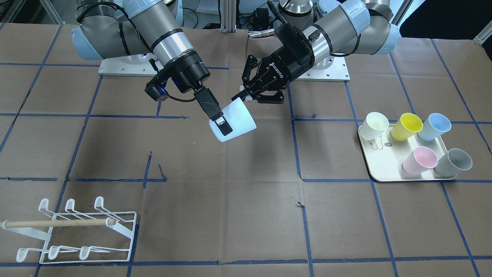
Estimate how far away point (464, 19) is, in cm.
192.6
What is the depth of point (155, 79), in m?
0.537
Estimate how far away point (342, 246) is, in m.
0.771
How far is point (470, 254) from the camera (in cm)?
77.5
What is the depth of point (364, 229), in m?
0.798
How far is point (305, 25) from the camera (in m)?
0.942
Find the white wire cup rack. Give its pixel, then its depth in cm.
(102, 235), 75.2 cm
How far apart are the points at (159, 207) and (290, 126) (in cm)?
51.9
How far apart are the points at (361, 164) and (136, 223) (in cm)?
73.4
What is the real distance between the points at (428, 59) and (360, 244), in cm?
90.6
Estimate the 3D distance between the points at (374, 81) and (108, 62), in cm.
107.0
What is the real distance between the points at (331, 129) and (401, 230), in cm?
38.2
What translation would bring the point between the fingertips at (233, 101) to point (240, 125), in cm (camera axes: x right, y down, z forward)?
1.4, 5.3, -3.0
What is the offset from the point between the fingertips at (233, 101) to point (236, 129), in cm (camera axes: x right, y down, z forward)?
0.6, 6.1, -2.8
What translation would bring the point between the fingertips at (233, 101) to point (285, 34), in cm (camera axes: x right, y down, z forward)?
10.0, -11.4, -8.6
